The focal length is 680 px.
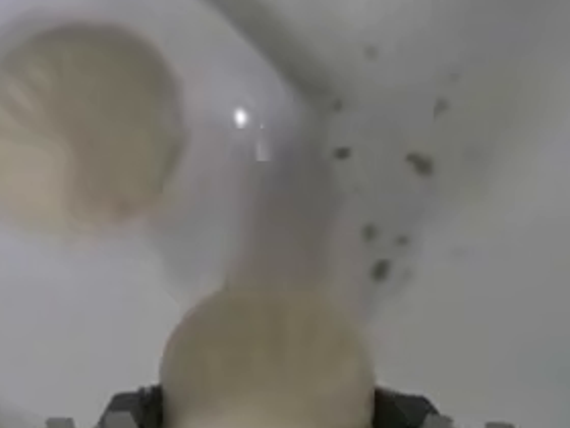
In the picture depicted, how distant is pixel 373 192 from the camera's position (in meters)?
0.33

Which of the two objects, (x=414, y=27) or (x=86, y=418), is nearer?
(x=86, y=418)

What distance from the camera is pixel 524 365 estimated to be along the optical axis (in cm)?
36.1

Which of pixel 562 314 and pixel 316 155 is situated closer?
pixel 316 155

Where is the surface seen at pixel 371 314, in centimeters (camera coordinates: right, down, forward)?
(4.2, 5.0, 33.4)

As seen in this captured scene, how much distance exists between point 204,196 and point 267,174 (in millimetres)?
29

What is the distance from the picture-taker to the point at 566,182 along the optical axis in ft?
1.19

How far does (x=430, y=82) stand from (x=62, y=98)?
0.570ft

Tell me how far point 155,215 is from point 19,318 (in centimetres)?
7.3

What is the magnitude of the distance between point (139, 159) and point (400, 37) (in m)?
0.14

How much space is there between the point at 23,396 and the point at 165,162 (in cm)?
11.9

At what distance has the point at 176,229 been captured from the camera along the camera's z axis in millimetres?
295

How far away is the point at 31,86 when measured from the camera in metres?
0.27

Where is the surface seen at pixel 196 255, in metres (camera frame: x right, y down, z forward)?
(-0.040, 0.019, 0.298)

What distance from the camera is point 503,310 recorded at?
35.6 centimetres

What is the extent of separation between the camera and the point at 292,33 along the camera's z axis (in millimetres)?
314

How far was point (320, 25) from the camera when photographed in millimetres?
317

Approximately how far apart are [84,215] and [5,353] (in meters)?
0.07

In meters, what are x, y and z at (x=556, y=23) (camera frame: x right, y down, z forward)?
(0.135, -0.095, 0.354)

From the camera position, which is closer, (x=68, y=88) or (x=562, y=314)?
(x=68, y=88)

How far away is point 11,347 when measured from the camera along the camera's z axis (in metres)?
0.28
